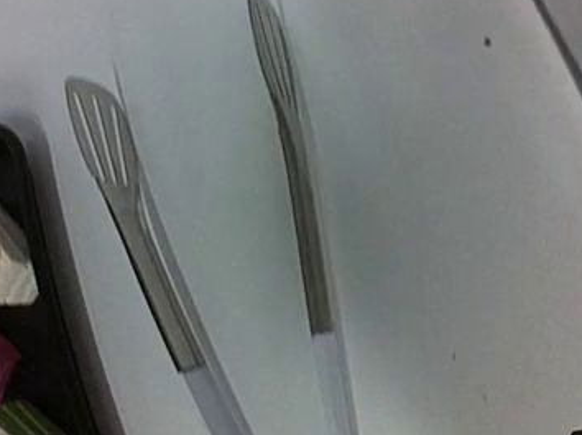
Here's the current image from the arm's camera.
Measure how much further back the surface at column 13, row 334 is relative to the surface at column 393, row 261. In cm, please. That's about 6.7 centimeters.
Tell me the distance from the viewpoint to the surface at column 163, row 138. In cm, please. Roughly 27.0 centimeters.
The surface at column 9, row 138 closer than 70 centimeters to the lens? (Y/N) Y
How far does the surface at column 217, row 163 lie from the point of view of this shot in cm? I'd estimate 25.8 centimeters.
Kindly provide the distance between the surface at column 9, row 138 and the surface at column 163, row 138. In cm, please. I'd say 9.1 centimeters.
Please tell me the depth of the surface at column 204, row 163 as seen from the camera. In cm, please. Maybe 26.1 centimeters.
